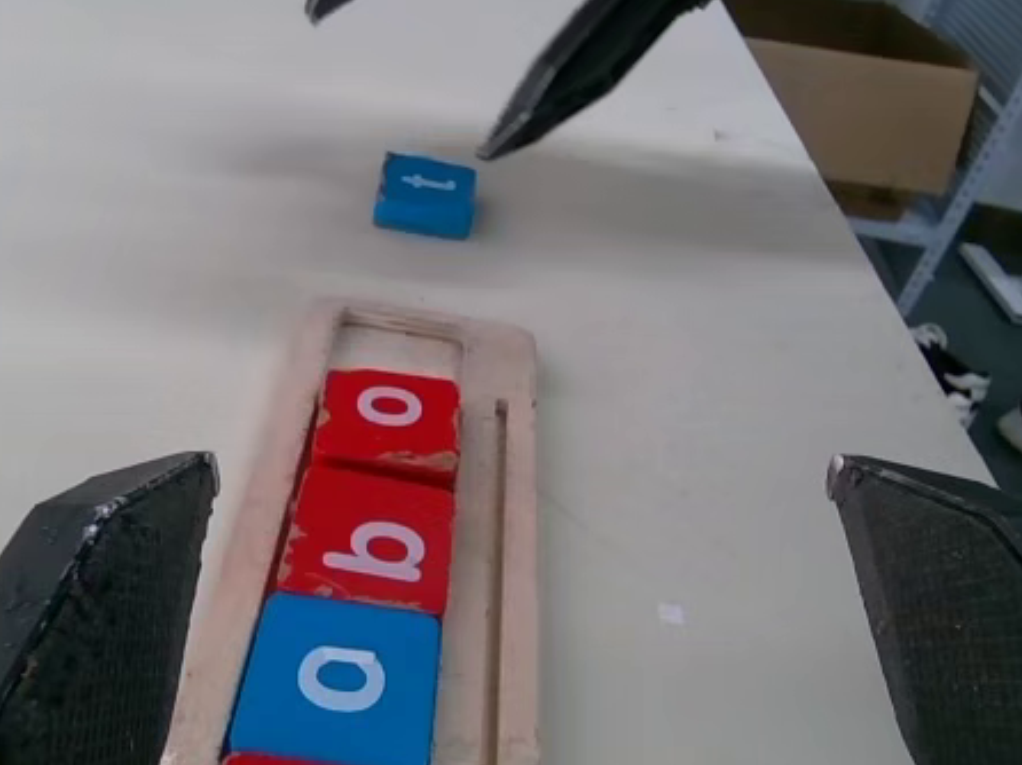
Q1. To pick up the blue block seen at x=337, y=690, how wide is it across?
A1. 3.3 cm.

